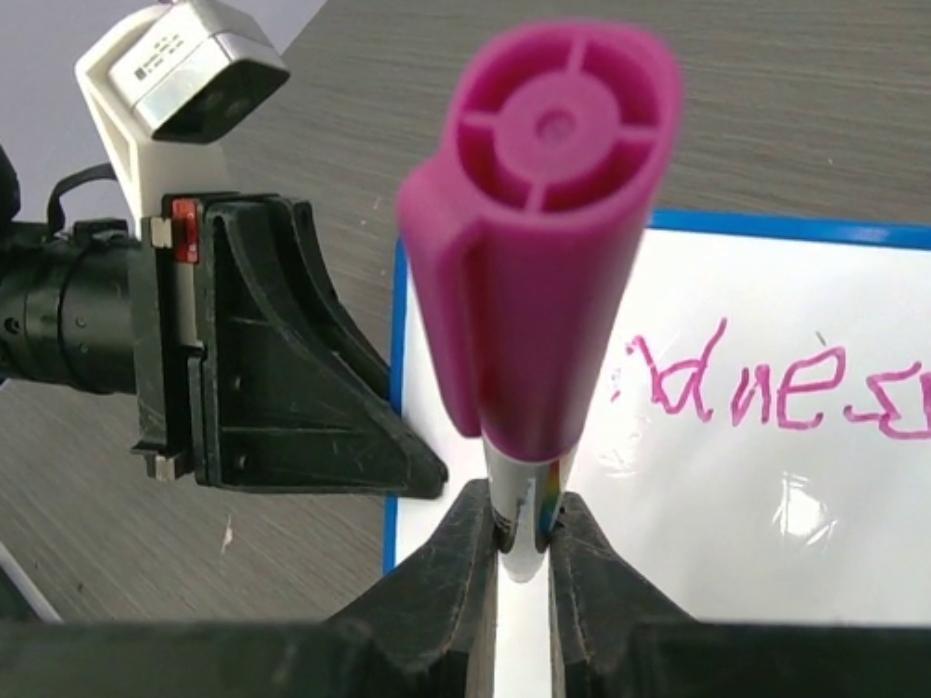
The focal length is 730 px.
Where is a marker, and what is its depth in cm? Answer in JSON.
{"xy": [524, 216], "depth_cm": 4.4}
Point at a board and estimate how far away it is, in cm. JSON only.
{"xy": [855, 424], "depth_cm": 18.9}
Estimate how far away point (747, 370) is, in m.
0.203
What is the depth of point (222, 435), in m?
0.253
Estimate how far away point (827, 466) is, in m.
0.194
